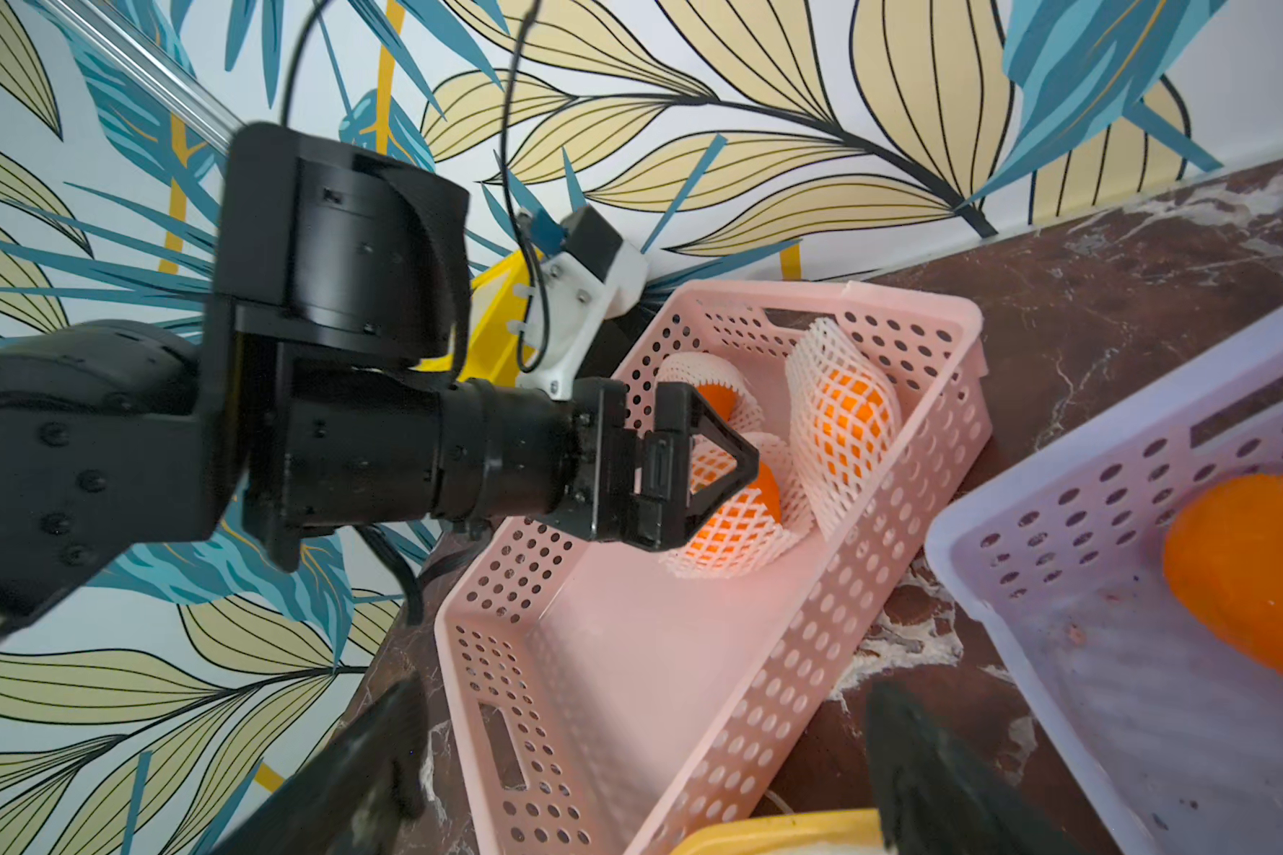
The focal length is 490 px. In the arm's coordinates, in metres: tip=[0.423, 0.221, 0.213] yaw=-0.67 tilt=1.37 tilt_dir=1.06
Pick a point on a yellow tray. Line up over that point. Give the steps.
Yellow tray: at (736, 840)
Going straight down, the gripper lands at: (872, 837)
Offset right in the image ≈ -0.054 m
Offset up in the image ≈ 0.006 m
Image right, in the arm's axes = (cos(yaw), sin(yaw)) = (cos(-0.67), sin(-0.67)) = (0.784, -0.621)
Image up, in the arm's axes = (-sin(yaw), cos(yaw)) = (0.621, 0.784)
Move = offset right × image right + offset up × image up = -0.054 × (0.784, -0.621) + 0.006 × (0.621, 0.784) = (-0.039, 0.038) m
New position = tip + move = (0.423, 0.221) + (-0.039, 0.038) = (0.384, 0.259) m
Length of the move = √((-0.039)² + 0.038²) = 0.054 m
Lined up to begin with (within 0.02 m)? 0.054 ≥ 0.02, so no
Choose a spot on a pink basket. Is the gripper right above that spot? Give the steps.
Pink basket: at (635, 690)
Going straight down, the gripper lands at: (872, 837)
Offset right in the image ≈ -0.153 m
Offset up in the image ≈ 0.102 m
Image right, in the arm's axes = (cos(yaw), sin(yaw)) = (cos(-0.67), sin(-0.67)) = (0.784, -0.621)
Image up, in the arm's axes = (-sin(yaw), cos(yaw)) = (0.621, 0.784)
Move = offset right × image right + offset up × image up = -0.153 × (0.784, -0.621) + 0.102 × (0.621, 0.784) = (-0.057, 0.175) m
New position = tip + move = (0.423, 0.221) + (-0.057, 0.175) = (0.366, 0.396) m
Length of the move = √((-0.057)² + 0.175²) = 0.184 m
Lined up (within 0.02 m)? 0.184 ≥ 0.02, so no
